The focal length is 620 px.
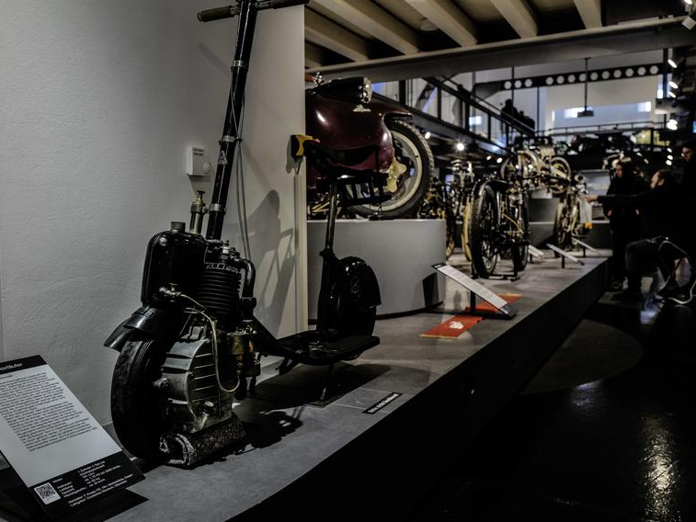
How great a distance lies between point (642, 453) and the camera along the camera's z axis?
2814 mm

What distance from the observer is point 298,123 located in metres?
3.20

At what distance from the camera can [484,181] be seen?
585 cm

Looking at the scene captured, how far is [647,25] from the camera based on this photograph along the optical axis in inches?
205

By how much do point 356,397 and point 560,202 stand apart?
7969 millimetres

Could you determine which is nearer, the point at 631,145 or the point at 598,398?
the point at 598,398

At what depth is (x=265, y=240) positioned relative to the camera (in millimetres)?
2942

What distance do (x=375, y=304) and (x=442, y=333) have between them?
91 centimetres

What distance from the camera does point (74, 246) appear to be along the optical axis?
1.92m

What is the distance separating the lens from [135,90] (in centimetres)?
213

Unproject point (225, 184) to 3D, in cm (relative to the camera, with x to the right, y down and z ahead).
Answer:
(-40, -25, 200)

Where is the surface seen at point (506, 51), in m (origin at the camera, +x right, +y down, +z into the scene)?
(1.46, -1.94, 5.81)

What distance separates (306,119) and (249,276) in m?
2.33

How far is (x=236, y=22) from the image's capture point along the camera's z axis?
2634 mm

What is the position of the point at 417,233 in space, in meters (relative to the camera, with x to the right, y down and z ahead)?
(0.50, -0.20, 4.51)

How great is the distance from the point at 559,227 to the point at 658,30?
4.49m

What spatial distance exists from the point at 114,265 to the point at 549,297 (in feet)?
12.5

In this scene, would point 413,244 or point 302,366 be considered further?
point 413,244

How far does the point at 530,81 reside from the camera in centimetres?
1781

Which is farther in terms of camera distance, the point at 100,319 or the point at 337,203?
the point at 337,203

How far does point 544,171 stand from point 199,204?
728cm

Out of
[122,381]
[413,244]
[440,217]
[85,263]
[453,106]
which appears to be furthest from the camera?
[453,106]

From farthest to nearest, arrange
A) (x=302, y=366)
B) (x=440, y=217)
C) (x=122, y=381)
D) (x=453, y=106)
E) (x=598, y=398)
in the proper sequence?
(x=453, y=106)
(x=440, y=217)
(x=598, y=398)
(x=302, y=366)
(x=122, y=381)
